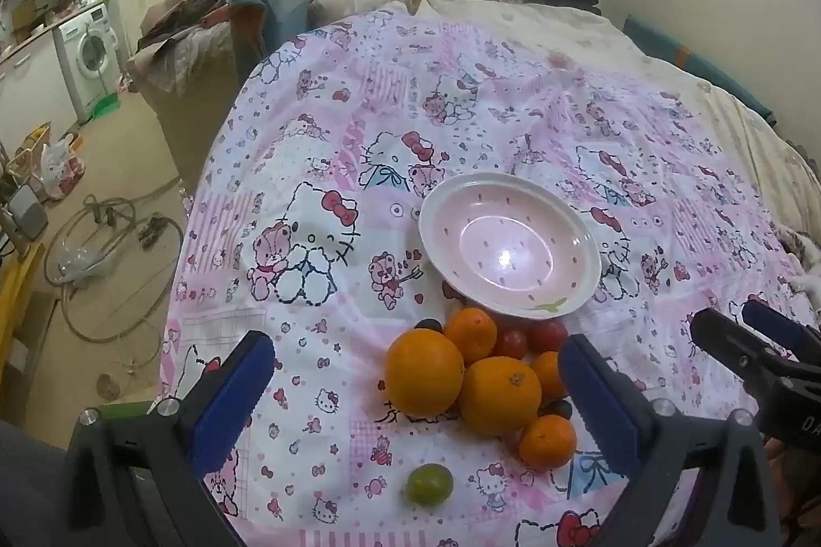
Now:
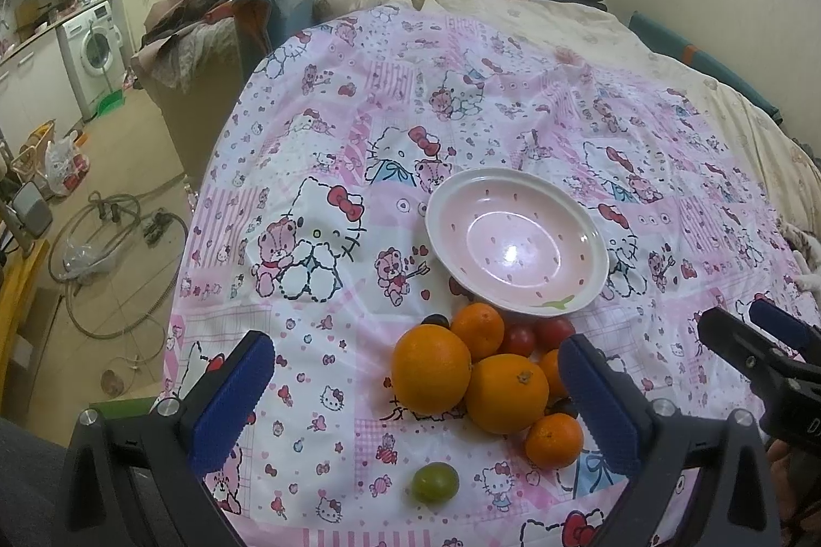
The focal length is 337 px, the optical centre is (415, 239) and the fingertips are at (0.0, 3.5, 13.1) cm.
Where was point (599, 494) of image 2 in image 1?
[593, 494]
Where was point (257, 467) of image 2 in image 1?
[253, 469]
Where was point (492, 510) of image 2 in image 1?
[486, 511]
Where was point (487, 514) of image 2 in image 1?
[482, 515]
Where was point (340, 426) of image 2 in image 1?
[335, 428]
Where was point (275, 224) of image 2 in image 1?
[270, 229]
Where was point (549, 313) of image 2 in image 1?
[541, 316]
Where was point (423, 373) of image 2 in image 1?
[416, 376]
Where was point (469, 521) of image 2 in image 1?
[464, 521]
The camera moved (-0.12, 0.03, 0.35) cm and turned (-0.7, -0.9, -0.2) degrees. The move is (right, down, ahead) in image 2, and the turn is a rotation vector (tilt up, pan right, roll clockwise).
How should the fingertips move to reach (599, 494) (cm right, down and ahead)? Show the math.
In image 1: (593, 494)
Lens distortion: too large to triangulate
Depth: about 16.8 cm
Right of the camera: about 13.7 cm
Down from the camera: about 19.0 cm
Offset = (right, down, depth) - fingertips = (13.7, 19.0, 16.8) - (0.0, 3.5, 13.1) = (13.7, 15.5, 3.7) cm
Is that point where the fingertips would close? no
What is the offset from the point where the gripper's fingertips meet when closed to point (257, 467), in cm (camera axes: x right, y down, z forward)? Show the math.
In image 1: (253, 469)
Lens distortion: too large to triangulate
Depth: about 16.8 cm
Right of the camera: about -10.5 cm
Down from the camera: about 15.2 cm
Offset = (right, down, depth) - fingertips = (-10.5, 15.2, 16.8) - (0.0, 3.5, 13.1) = (-10.5, 11.7, 3.7) cm
Is that point where the fingertips would close? no
